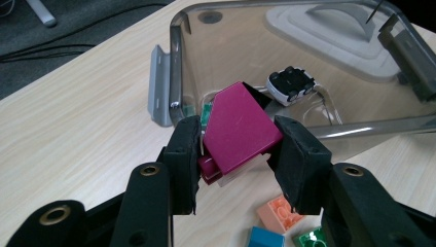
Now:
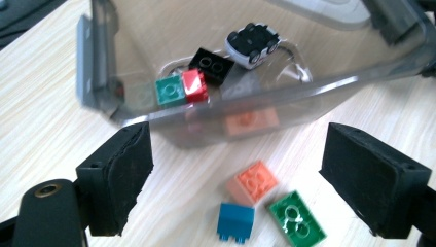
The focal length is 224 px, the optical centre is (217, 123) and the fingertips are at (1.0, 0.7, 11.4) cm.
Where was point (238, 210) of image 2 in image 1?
[269, 235]
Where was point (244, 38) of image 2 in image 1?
[284, 79]
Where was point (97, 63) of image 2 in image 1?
[172, 85]
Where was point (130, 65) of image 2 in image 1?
[187, 88]
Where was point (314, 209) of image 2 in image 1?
out of view
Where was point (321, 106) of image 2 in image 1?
[349, 148]
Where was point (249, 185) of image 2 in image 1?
[279, 213]
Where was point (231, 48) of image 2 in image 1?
[273, 86]
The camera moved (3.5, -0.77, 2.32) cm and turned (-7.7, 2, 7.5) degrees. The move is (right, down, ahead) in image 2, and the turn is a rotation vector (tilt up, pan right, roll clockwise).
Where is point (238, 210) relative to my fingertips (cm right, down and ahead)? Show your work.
In image 1: (269, 235)
Lens distortion: small
Without the rotation = (269, 235) rotated by (7.7, -2, -7.5) degrees = (270, 192)
Parallax in x = 270 - 238 = 32 px
Pixels from centre = 270 - 217 = 53 px
Depth = (focal length * move right - pixels from centre * move ahead) / parallax = (224 * 3.5 - 53 * 2.32) / 32 = (784 - 122.96) / 32 = 661.04 / 32 = 20.7 cm
Right of the camera = (x - centre x) * depth / focal length = (238 - 217) * 20.7 / 224 = 1.9 cm
Down from the camera = (y - centre y) * depth / focal length = (210 - 123) * 20.7 / 224 = 8.0 cm
Offset = (right, down, depth) - fingertips = (1.9, 8.0, 20.7) - (1.0, 0.7, 11.4) = (0.9, 7.3, 9.3) cm
Would closing now pinch that exact spot? no
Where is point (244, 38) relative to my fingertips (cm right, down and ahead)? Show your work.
In image 1: (284, 79)
Lens distortion: small
Without the rotation = (284, 79) rotated by (7.7, -2, -7.5) degrees = (270, 39)
Parallax in x = 270 - 244 = 26 px
Pixels from centre = 270 - 217 = 53 px
Depth = (focal length * move right - pixels from centre * move ahead) / parallax = (224 * 3.5 - 53 * 2.32) / 26 = (784 - 122.96) / 26 = 661.04 / 26 = 25.4 cm
Right of the camera = (x - centre x) * depth / focal length = (244 - 217) * 25.4 / 224 = 3.1 cm
Down from the camera = (y - centre y) * depth / focal length = (38 - 123) * 25.4 / 224 = -9.6 cm
Offset = (right, down, depth) - fingertips = (3.1, -9.6, 25.4) - (1.0, 0.7, 11.4) = (2.1, -10.3, 14.0) cm
Would closing now pinch that exact spot? no
